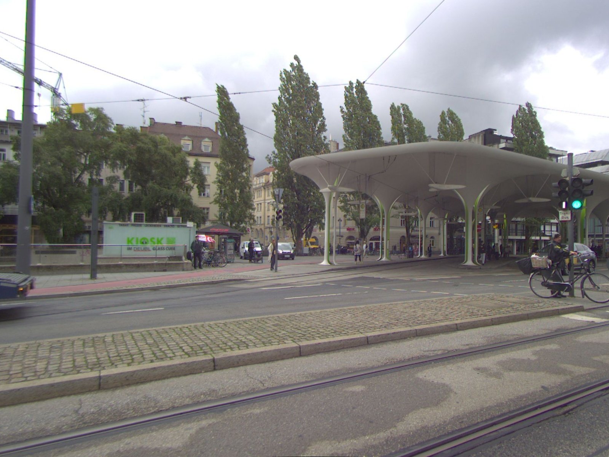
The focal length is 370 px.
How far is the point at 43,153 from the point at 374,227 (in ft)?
159

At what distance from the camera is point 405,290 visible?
1090cm

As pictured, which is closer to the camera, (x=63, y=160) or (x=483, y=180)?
(x=483, y=180)

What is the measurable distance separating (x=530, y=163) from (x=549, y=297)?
56.8 ft

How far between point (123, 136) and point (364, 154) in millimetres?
35074

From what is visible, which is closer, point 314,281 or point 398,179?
point 314,281

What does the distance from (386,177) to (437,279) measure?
18720 millimetres

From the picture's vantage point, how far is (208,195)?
202 feet

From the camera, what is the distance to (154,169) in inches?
1963

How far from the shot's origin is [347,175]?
1039 inches

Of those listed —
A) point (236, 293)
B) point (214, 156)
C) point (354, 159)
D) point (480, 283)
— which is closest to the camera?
point (236, 293)

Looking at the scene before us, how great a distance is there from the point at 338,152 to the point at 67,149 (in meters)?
36.0

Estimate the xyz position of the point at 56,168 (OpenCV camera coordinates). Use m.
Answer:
(-26.87, -6.26, 41.54)

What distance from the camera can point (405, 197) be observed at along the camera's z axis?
4339cm

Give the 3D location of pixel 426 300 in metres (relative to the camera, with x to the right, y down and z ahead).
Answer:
(2.65, 1.49, 8.01)

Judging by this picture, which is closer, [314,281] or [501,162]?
[314,281]

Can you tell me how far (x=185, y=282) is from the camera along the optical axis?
1301 centimetres

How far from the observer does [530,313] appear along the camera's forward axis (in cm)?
724

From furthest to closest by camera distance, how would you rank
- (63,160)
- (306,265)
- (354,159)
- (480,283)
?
(63,160)
(354,159)
(306,265)
(480,283)

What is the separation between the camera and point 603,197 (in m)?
40.3

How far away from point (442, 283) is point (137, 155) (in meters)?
42.8

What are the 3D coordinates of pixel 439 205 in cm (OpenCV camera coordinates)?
(1973, -323, 5426)

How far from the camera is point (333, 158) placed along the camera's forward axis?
74.0 ft
